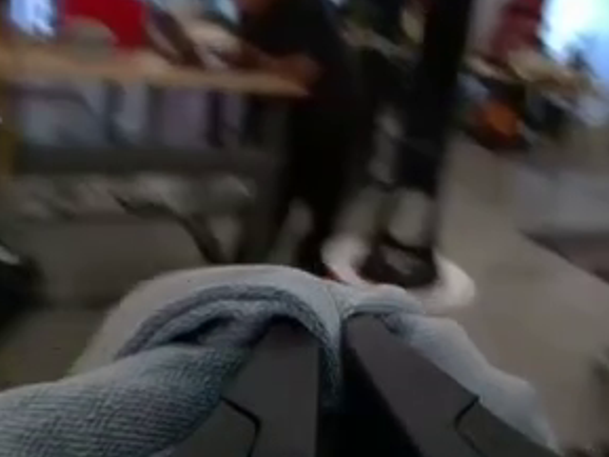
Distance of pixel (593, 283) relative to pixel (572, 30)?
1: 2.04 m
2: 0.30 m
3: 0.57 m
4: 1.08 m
1: 2.04 m
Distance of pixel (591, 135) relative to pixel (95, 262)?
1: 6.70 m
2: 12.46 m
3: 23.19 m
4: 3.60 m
4: 3.60 m
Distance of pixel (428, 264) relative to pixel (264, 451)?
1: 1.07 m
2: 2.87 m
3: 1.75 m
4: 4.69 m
3: 1.75 m
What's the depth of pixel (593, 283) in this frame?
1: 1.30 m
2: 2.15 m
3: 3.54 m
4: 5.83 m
3: 3.54 m
